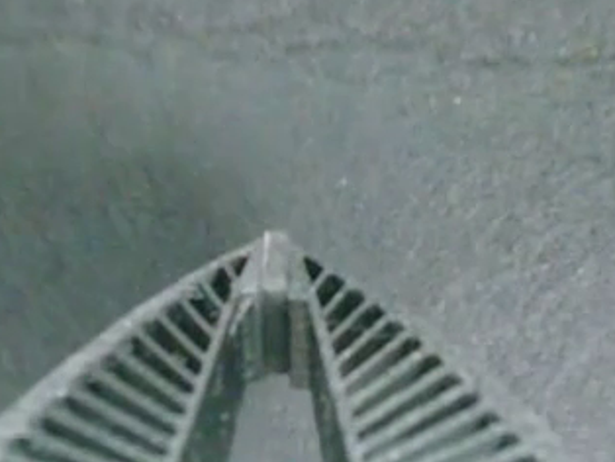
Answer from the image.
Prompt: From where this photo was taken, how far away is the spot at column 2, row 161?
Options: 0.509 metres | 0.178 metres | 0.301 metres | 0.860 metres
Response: 0.178 metres

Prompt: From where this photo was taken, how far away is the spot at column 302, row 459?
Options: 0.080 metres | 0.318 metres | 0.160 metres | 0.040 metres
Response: 0.160 metres

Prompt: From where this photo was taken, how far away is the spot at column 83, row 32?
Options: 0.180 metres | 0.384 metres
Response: 0.180 metres

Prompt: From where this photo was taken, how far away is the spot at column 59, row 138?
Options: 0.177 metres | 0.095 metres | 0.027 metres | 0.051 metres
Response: 0.177 metres

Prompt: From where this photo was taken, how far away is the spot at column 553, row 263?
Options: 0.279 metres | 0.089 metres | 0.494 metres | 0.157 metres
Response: 0.157 metres

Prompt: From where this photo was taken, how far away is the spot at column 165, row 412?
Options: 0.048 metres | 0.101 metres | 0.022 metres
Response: 0.101 metres

